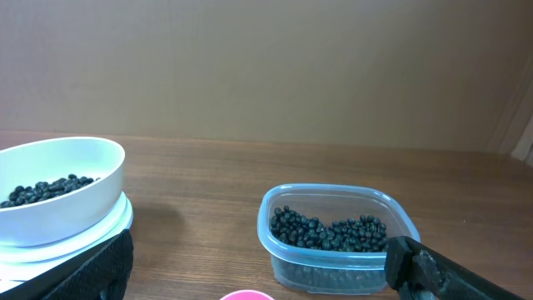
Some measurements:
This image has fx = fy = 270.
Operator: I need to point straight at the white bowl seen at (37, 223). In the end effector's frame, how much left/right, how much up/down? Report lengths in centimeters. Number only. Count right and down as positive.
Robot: (-21.5, 9.8)
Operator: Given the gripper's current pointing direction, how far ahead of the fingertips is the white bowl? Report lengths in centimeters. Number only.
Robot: 12.8
